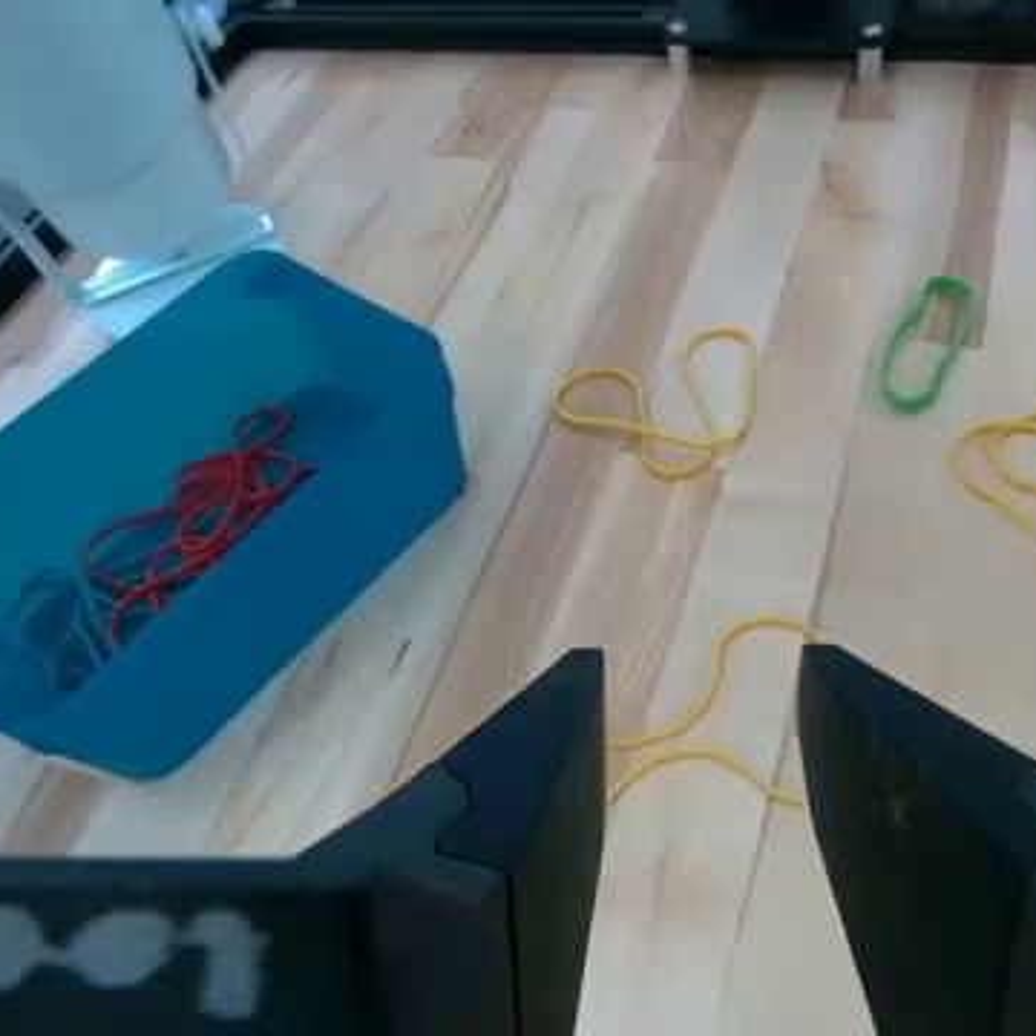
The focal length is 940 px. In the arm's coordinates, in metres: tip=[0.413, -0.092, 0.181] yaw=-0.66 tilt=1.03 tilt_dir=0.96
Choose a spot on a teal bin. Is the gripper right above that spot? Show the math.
Teal bin: at (263, 341)
Where the gripper would land: (731, 1024)
Gap right in the image ~ -0.180 m
Gap up in the image ~ 0.258 m
Image right, in the arm's axes = (cos(yaw), sin(yaw)) = (cos(-0.66), sin(-0.66)) = (0.790, -0.613)
Image up, in the arm's axes = (-sin(yaw), cos(yaw)) = (0.613, 0.790)
Move = gap right * image right + gap up * image up = -0.180 * (0.790, -0.613) + 0.258 * (0.613, 0.790) = (0.016, 0.314) m
New position = tip + move = (0.413, -0.092) + (0.016, 0.314) = (0.429, 0.222) m
Length of the move = sqrt(0.016**2 + 0.314**2) = 0.314 m
Lined up (within 0.02 m)? 0.314 >= 0.02, so no
